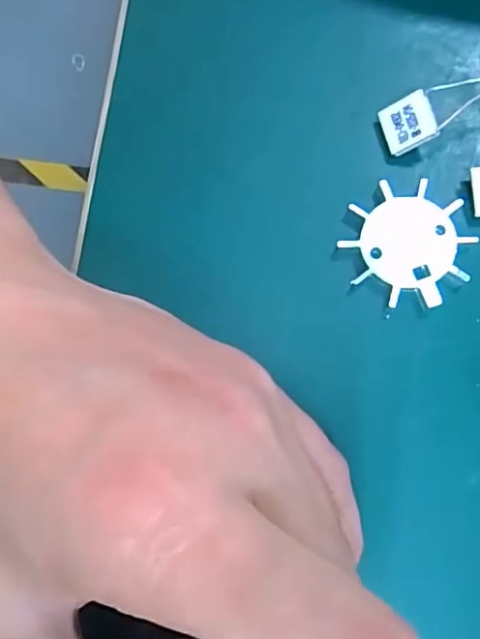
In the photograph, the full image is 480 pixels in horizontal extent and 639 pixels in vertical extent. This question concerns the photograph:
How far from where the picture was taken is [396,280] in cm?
18.4

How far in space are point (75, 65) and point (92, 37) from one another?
0.026 meters

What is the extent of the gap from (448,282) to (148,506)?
123 millimetres

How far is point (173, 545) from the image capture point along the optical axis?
0.332 ft

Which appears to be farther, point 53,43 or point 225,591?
point 53,43

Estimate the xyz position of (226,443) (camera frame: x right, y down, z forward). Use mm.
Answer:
(-2, 24, 116)

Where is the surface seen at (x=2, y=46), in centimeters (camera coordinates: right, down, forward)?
(-18.3, -21.1, 46.7)

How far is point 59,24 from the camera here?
45.4cm

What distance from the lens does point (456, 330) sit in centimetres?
18.6

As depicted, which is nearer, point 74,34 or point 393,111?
point 393,111

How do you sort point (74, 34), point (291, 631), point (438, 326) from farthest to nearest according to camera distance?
point (74, 34)
point (438, 326)
point (291, 631)

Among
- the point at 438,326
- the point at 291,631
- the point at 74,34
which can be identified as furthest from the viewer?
the point at 74,34

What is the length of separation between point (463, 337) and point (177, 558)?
12.1cm

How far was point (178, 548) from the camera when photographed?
10.1 centimetres

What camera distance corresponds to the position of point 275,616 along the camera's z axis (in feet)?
0.321

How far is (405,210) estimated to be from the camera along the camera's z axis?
18.7 centimetres

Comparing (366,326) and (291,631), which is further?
(366,326)

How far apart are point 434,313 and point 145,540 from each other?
12.0 cm

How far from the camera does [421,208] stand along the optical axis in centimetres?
18.7

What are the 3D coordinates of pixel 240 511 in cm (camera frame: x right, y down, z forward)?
(0.0, 3.4, 10.7)

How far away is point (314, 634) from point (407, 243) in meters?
0.122

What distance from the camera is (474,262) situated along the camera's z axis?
18.7cm
